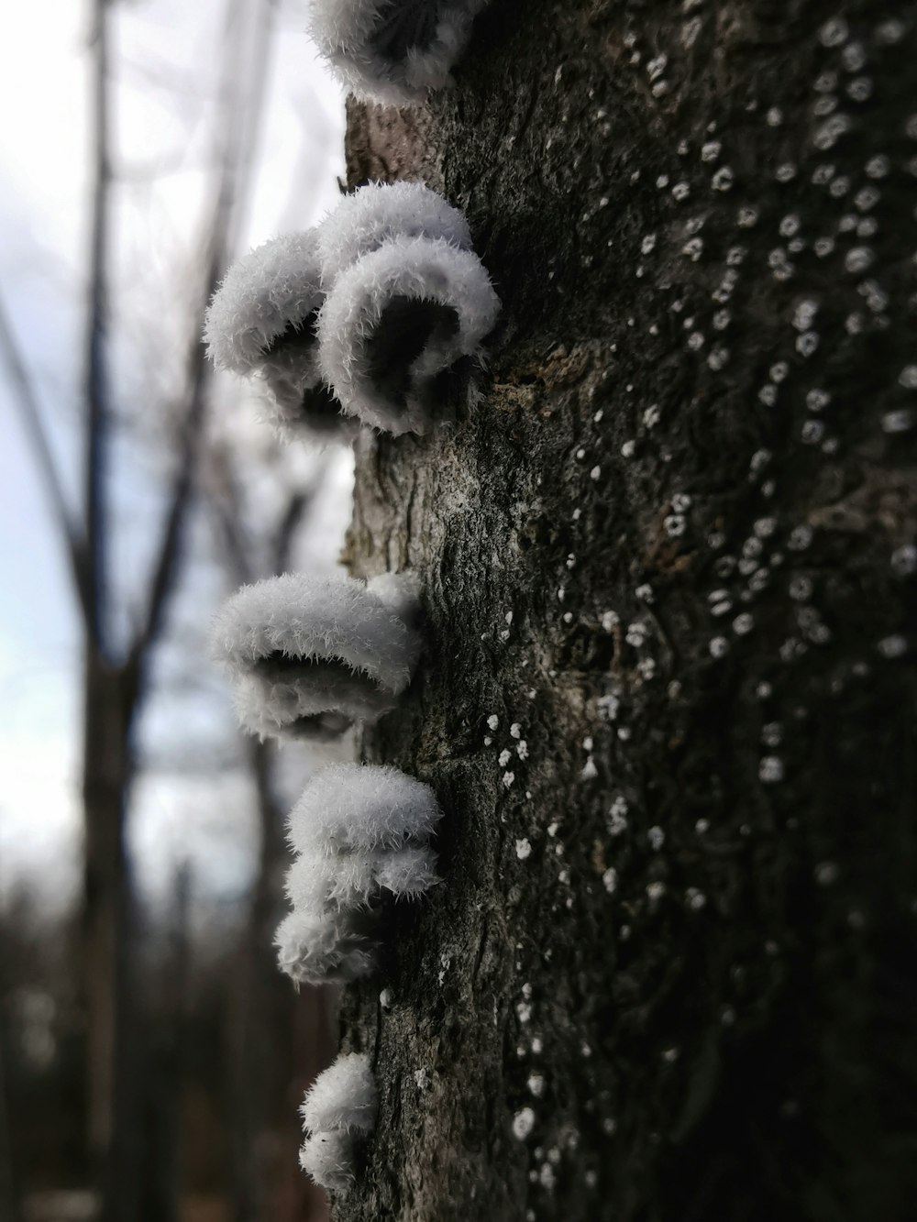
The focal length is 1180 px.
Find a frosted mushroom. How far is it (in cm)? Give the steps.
Location: (314, 654)
Edges: (213, 652), (416, 656)
Span in the image = sqrt((416 - 213)^2 + (656 - 652)^2) = 203 px
Physical span: about 1.9 cm
Depth = focal length * physical span / span in the image = 1180 * 1.9 / 203 = 11.0 cm
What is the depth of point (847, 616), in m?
0.083
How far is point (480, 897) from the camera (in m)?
0.100
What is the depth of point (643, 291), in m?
0.096
